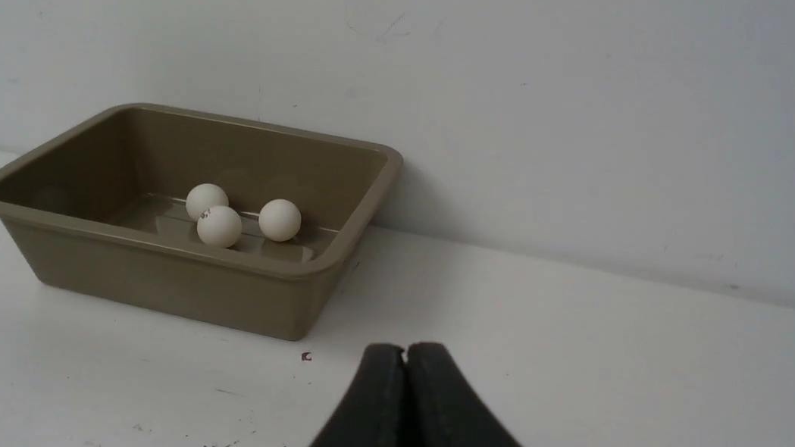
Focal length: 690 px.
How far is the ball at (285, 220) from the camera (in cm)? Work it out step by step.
True size ≈ 4.0 cm
Edge pixels: (258, 220), (301, 220)
Size in the image = 301 − 258 = 43 px
Distance = focal length × true size ÷ size in the image = 690 × 4.0 ÷ 43 = 64.2 cm
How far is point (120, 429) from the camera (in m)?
0.463
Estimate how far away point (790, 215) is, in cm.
59.6
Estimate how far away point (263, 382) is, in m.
0.507
